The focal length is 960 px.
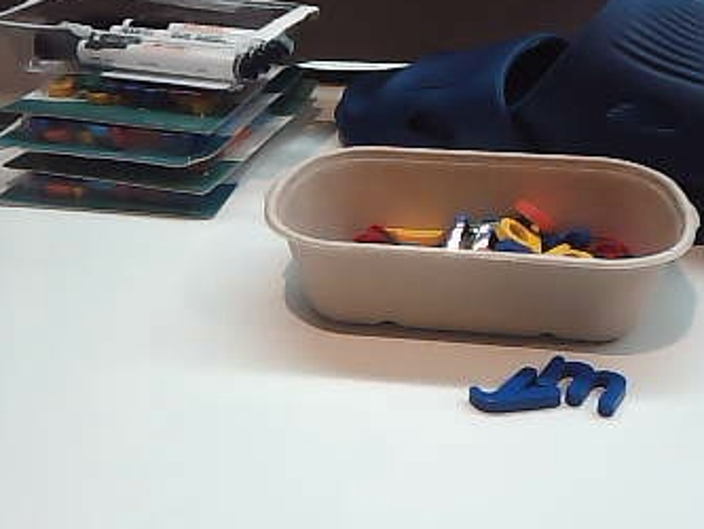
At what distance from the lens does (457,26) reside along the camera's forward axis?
681 mm

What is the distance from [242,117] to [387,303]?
0.212 meters

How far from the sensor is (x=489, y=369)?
39.9 centimetres

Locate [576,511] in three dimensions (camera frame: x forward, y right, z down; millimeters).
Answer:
(323, 76, 84)

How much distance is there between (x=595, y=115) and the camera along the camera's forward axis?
0.488m

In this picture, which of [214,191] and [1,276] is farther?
[214,191]

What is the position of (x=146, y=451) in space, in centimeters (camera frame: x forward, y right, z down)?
(35.8, -7.6, 6.9)

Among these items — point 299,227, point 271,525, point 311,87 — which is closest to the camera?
point 271,525

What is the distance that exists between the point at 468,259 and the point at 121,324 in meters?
0.162

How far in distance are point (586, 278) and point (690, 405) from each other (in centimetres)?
6.4

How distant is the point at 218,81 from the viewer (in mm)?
550

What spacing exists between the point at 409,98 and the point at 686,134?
0.170 m

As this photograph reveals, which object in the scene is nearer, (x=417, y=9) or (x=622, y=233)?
(x=622, y=233)

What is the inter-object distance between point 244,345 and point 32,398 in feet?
0.287

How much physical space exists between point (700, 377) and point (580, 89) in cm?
17.2

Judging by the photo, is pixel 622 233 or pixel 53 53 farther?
pixel 53 53

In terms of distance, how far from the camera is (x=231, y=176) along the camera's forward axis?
0.581 metres

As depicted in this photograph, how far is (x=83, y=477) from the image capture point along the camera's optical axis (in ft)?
1.138

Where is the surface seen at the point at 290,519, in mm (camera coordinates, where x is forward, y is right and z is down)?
(324, -21, 86)

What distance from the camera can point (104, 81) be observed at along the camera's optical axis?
1.900 ft

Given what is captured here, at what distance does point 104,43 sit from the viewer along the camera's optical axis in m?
0.583

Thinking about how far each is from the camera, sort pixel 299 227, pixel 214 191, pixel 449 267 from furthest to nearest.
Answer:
pixel 214 191 → pixel 299 227 → pixel 449 267

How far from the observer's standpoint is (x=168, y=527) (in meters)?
0.322
